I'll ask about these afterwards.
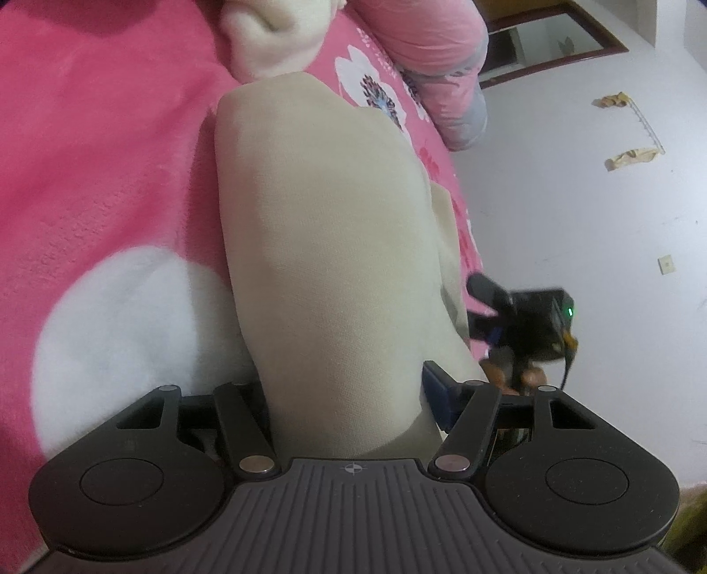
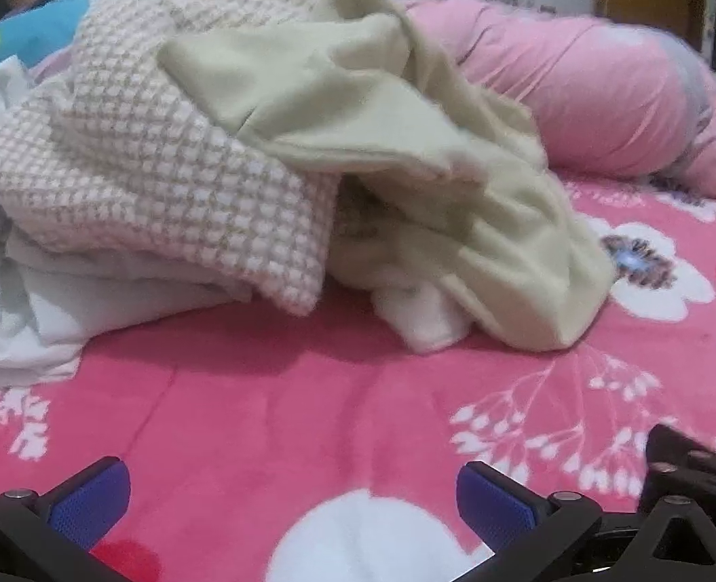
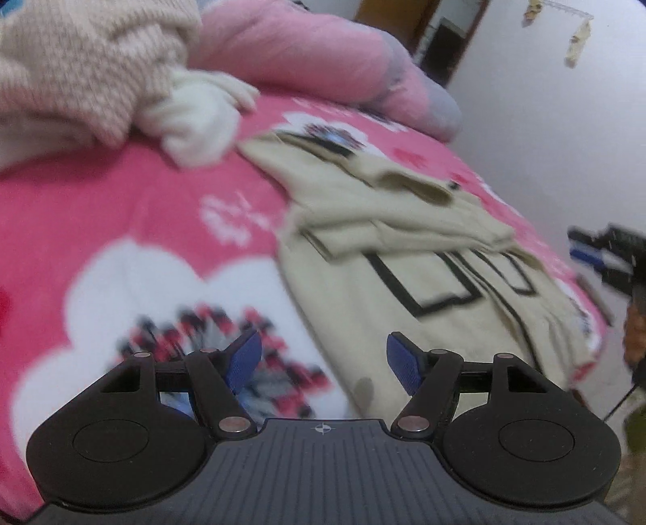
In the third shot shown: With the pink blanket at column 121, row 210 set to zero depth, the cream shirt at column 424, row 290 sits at 2.2 inches.
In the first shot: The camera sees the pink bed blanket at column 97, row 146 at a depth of 3.2 inches.
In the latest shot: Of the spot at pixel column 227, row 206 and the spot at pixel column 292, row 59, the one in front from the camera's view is the spot at pixel column 227, row 206.
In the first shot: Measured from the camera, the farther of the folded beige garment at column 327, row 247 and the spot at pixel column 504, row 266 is the spot at pixel column 504, row 266.
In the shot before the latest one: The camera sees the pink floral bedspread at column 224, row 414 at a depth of 11.8 inches.
